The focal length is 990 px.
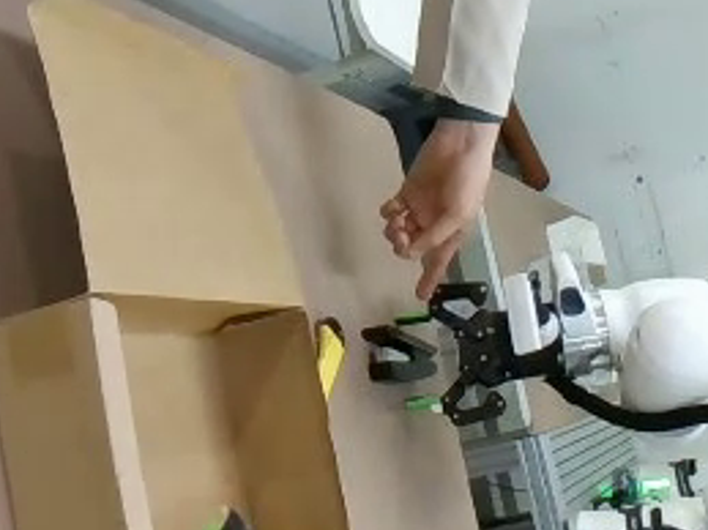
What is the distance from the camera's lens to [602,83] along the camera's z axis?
3349mm

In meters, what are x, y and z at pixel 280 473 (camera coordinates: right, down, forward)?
(-0.057, 0.155, 0.728)

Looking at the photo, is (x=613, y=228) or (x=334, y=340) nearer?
(x=334, y=340)

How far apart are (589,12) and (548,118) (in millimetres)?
409

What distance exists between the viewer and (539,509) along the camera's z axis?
2053 mm

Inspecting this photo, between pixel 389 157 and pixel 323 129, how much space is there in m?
0.169

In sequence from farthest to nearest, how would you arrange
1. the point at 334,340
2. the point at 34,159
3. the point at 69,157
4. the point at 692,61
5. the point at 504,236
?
1. the point at 692,61
2. the point at 504,236
3. the point at 334,340
4. the point at 34,159
5. the point at 69,157

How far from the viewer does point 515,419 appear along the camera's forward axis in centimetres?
205.3

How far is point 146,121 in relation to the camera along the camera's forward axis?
63.1cm

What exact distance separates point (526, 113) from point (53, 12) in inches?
118.88

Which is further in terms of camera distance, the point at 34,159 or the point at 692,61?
the point at 692,61

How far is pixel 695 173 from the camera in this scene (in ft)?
10.592

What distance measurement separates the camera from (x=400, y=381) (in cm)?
101.5

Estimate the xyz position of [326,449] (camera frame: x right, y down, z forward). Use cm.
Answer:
(-2.1, 13.5, 71.7)

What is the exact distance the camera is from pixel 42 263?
0.612m

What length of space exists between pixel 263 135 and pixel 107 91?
1.087ft

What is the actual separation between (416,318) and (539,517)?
3.679ft

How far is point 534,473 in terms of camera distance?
6.771ft

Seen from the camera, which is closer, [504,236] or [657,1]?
[504,236]

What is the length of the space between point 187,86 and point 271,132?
0.246 metres

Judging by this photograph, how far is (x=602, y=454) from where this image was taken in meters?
2.429

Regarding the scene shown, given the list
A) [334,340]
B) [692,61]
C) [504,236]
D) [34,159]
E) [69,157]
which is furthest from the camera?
[692,61]

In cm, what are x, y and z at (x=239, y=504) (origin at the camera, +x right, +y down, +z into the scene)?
(-8.8, 17.9, 72.9)
